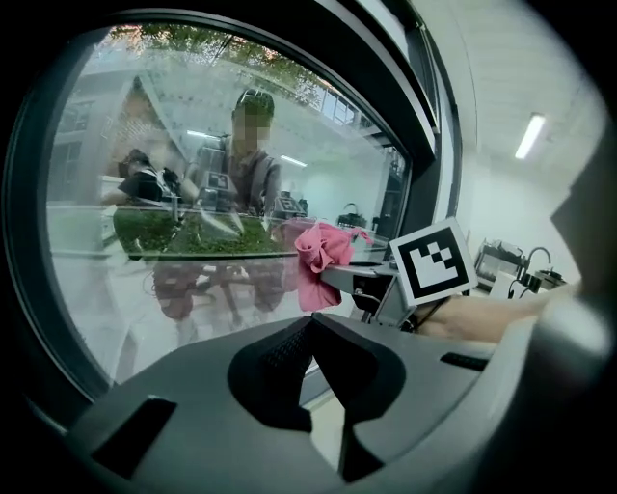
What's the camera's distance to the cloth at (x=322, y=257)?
7.7 inches.
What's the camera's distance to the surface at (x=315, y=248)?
7.3 inches.
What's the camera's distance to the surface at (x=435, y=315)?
4.6 inches.
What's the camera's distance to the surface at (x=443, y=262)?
3.8 inches.
